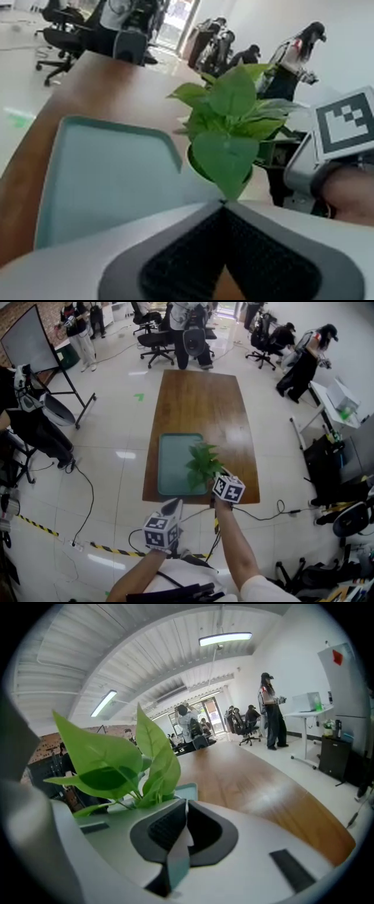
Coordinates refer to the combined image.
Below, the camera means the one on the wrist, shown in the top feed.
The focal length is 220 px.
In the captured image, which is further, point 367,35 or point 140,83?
point 367,35

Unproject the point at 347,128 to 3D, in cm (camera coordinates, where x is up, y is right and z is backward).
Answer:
(1.3, 14.2, -16.5)

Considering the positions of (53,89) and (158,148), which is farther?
(53,89)

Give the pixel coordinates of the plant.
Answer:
[233,112]

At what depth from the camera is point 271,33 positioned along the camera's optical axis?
3.803 metres

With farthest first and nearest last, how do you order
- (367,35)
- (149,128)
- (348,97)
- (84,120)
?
(367,35), (149,128), (84,120), (348,97)

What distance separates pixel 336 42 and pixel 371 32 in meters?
0.573

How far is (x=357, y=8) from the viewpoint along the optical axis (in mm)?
2194

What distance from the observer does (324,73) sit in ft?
9.219

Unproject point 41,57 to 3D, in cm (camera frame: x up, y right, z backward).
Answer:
(105.8, -190.8, -243.9)

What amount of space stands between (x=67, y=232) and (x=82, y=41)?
7.590ft

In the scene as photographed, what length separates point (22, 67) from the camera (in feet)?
6.818

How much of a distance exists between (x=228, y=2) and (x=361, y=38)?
3.744 m

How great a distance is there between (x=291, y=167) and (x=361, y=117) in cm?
8.1

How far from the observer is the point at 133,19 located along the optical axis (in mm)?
1661

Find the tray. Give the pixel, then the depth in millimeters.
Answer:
(91,177), 361 millimeters

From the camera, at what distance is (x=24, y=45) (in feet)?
8.255

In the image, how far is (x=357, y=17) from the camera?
7.303ft

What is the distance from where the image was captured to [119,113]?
0.568 metres
